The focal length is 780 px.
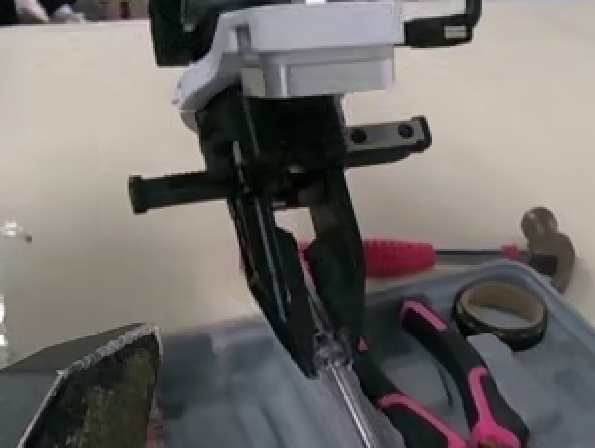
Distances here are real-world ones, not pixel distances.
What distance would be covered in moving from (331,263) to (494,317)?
0.357ft

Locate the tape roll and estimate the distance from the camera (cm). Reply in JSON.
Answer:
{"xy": [496, 309], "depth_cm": 35.9}

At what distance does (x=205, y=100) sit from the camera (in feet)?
0.942

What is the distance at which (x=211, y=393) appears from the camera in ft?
1.033

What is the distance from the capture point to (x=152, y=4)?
293 mm

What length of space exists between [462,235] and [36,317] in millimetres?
225

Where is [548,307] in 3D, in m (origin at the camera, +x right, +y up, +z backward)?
(0.117, -0.039, -0.356)

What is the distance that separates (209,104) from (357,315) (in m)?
0.092

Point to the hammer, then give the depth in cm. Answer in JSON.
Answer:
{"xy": [514, 245], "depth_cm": 40.6}

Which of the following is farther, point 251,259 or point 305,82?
point 251,259

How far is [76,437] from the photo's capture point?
73mm

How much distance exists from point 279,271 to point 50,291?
16.5cm

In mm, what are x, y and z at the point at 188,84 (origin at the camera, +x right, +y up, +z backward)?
(-39, 49, -289)

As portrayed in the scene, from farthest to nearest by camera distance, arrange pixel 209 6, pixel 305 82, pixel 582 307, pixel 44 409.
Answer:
pixel 582 307
pixel 209 6
pixel 305 82
pixel 44 409

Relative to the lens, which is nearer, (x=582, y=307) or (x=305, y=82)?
(x=305, y=82)

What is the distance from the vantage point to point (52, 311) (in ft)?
1.239

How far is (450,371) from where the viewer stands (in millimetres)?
318

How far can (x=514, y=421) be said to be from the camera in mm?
288

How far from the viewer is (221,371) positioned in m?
0.325
